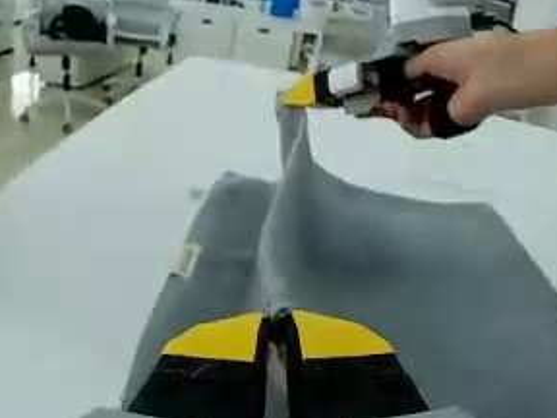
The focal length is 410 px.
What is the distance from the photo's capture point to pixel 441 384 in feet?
0.84

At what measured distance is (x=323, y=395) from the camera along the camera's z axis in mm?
79

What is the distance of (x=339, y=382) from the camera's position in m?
0.08

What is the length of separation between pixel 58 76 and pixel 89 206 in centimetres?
332.6

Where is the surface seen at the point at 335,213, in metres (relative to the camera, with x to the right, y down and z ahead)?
(0.062, 0.006, 0.449)

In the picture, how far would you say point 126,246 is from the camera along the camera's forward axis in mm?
334

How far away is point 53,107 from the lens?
2544mm

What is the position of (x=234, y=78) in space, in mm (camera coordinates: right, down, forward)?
(-106, -307, 935)

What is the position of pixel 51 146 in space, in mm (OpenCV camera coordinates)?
(-1306, -303, 2079)

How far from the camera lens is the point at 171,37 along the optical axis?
2616mm

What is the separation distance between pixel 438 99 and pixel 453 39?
50 millimetres

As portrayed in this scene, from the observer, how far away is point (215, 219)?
39.6cm

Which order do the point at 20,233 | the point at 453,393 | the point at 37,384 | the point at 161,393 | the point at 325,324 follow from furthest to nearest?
the point at 20,233, the point at 453,393, the point at 37,384, the point at 325,324, the point at 161,393

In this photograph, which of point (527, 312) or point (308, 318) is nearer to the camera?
point (308, 318)

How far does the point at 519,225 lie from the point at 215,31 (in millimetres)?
2549

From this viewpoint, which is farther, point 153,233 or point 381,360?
point 153,233

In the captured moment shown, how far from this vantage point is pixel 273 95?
2.768 feet

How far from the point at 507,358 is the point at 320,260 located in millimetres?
187

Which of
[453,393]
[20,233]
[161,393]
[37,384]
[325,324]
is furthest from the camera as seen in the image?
[20,233]

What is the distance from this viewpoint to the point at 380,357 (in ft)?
0.30

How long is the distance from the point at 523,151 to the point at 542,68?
723 mm

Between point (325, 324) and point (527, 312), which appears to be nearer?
point (325, 324)

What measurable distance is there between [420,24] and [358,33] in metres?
2.72
